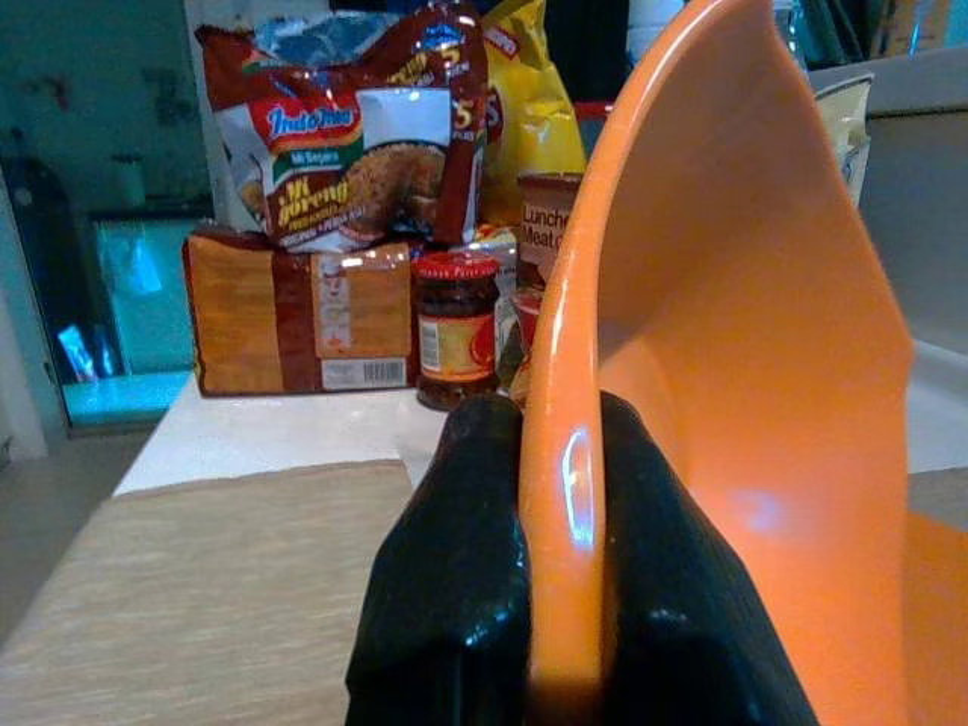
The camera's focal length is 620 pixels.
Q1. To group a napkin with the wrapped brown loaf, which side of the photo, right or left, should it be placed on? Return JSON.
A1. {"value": "left"}

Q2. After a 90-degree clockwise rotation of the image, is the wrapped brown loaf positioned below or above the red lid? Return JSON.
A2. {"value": "above"}

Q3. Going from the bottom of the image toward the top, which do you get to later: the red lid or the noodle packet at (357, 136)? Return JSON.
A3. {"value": "the noodle packet"}

